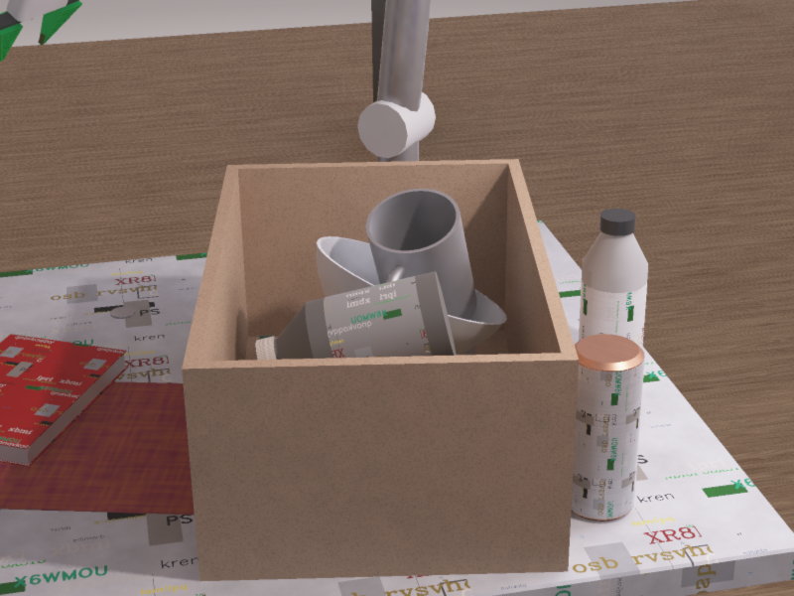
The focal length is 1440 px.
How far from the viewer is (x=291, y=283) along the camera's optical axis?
1.32 meters

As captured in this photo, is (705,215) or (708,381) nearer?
(708,381)

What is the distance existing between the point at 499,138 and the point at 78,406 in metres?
3.33

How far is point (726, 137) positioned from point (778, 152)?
189mm

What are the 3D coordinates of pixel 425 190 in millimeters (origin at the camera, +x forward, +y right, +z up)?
(1176, 23, 88)

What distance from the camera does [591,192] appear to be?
403.0cm

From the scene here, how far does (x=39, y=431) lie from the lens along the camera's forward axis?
3.815 feet

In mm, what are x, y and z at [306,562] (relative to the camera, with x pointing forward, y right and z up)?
(1007, -64, -185)

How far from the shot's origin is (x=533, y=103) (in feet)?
15.58

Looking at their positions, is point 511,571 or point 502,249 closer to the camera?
point 511,571

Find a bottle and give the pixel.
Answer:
[368,324]

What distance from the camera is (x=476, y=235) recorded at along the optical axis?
1306mm

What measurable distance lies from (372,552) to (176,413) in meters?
0.29

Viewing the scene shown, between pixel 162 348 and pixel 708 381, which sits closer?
pixel 162 348

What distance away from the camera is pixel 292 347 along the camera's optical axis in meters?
1.03

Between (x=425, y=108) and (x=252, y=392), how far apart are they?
1.808 feet

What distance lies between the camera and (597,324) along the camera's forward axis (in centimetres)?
124.0

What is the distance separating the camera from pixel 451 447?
97.0 cm

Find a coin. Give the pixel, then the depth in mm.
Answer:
[122, 312], 1395 mm
